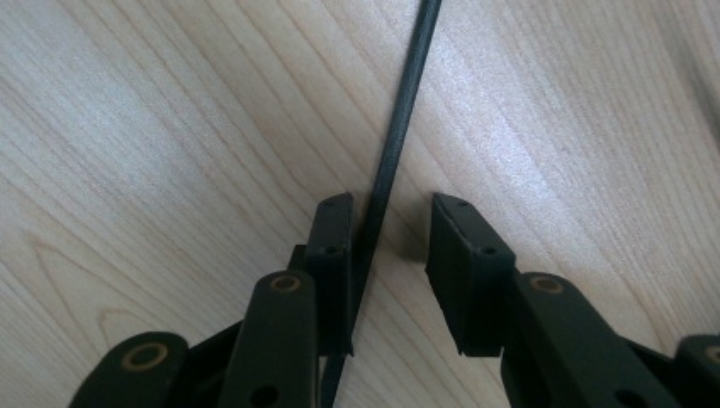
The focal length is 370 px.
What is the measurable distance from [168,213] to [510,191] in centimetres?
9.9

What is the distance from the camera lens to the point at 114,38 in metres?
0.10

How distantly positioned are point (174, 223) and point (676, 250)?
5.93 inches

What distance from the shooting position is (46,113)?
0.331ft

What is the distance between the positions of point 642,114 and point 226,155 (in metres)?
0.12

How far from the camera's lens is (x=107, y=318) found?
0.382 feet

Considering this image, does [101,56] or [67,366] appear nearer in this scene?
[101,56]

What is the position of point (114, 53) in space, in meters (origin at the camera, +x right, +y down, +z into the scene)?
(-0.065, -0.040, 0.097)

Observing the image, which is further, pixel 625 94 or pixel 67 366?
pixel 67 366

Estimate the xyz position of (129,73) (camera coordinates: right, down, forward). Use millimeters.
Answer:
(-61, -35, 98)

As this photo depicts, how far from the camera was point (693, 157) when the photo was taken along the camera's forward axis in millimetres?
103

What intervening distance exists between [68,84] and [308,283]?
0.09 meters

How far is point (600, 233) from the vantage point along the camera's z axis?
0.11 metres

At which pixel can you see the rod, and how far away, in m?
(399,128), 0.100 m

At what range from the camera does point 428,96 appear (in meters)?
0.10

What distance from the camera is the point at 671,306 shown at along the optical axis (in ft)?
0.38

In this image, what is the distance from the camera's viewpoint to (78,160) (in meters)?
0.10
